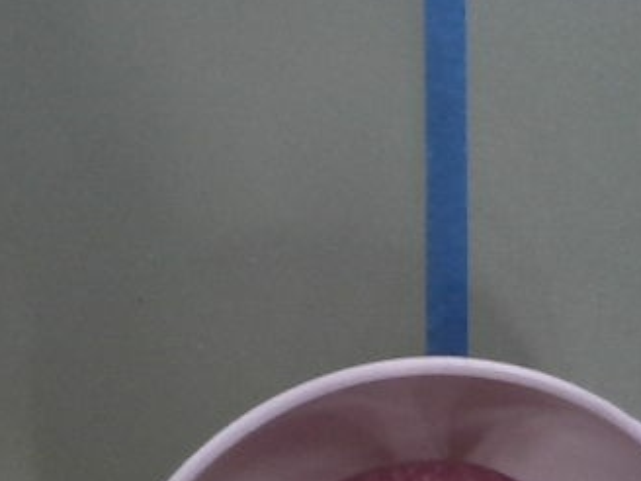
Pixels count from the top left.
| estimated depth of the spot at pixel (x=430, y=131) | 21.1 cm |
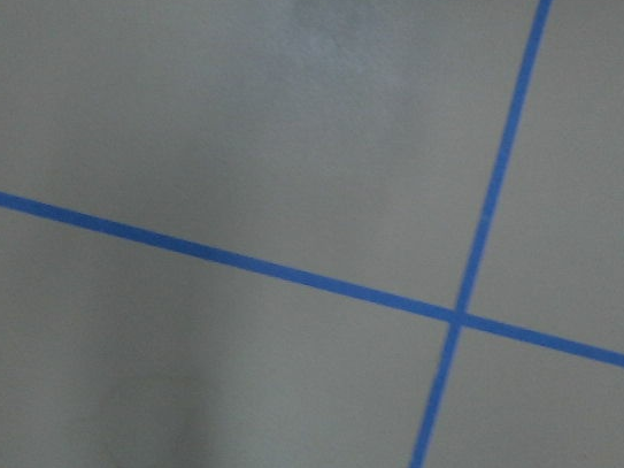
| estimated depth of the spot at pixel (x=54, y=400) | 36.0 cm |
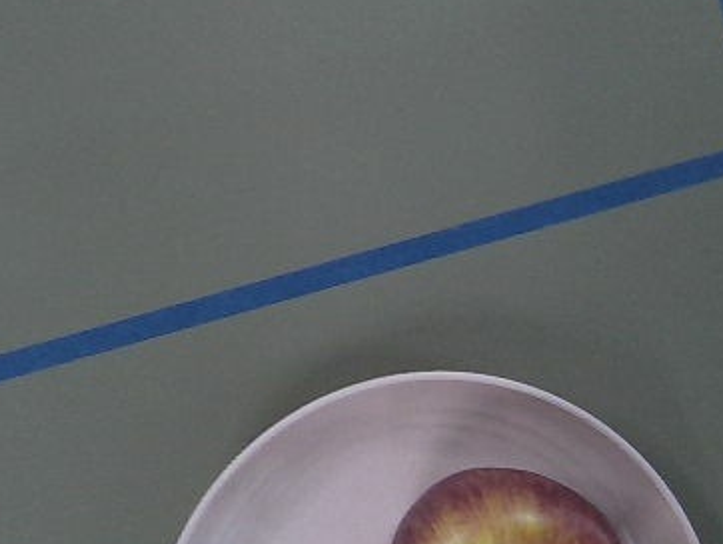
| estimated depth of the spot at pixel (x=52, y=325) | 34.8 cm |
